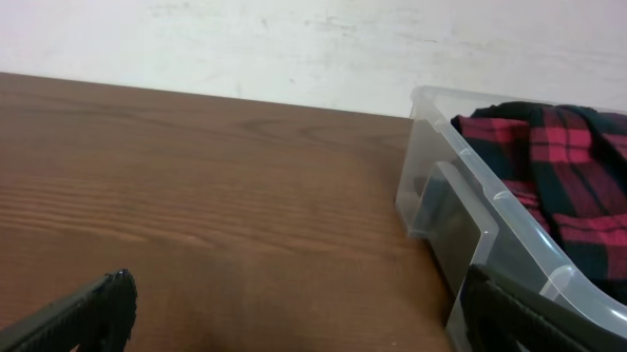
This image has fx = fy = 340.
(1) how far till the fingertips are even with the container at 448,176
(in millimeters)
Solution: Roughly 179 mm ahead of the tips.
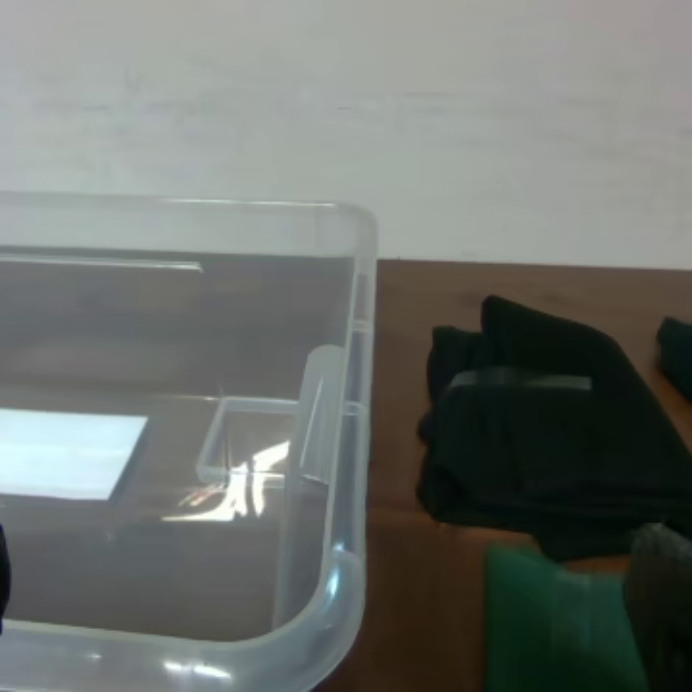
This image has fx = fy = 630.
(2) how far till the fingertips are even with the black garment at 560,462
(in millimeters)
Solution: Roughly 187 mm ahead of the tips.
